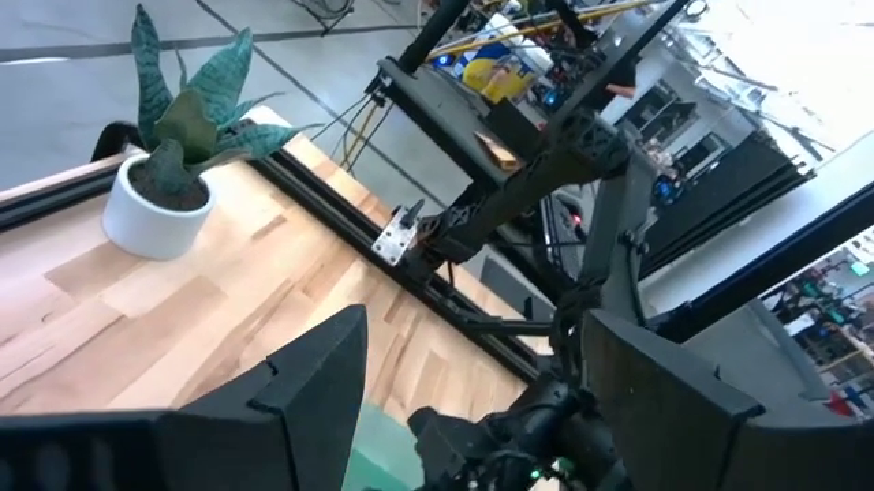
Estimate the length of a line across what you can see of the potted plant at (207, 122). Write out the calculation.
Real size ~ 21.8 cm
Edge pixels: (187, 249), (219, 52)
Apparent size = sqrt((219 - 187)**2 + (249 - 52)**2) = 200 px
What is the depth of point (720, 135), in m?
3.98
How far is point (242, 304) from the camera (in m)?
0.52
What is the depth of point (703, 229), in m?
3.37
